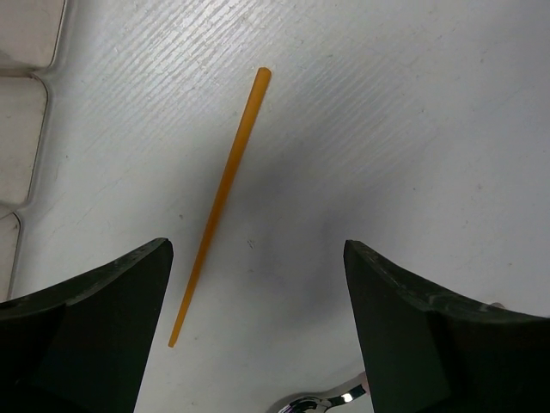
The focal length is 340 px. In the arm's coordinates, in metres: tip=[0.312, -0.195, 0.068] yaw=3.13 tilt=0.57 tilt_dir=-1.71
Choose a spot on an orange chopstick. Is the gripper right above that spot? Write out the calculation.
Orange chopstick: pixel (262, 79)
Where the gripper would land: (253, 208)
Error right in the image ≈ 0.006 m
Error up in the image ≈ 0.072 m
Image right, in the arm's axes = (cos(yaw), sin(yaw)) = (cos(3.13), sin(3.13)) = (-1.000, 0.012)
Image up, in the arm's axes = (-sin(yaw), cos(yaw)) = (-0.012, -1.000)
Move = error right · image right + error up · image up = 0.006 · (-1.000, 0.012) + 0.072 · (-0.012, -1.000) = (-0.007, -0.072) m
Goal = tip + move = (0.312, -0.195) + (-0.007, -0.072) = (0.305, -0.267) m
Length of the move = √((-0.007)² + (-0.072)²) = 0.072 m
Lined up (within 0.02 m)? 0.072 ≥ 0.02, so no
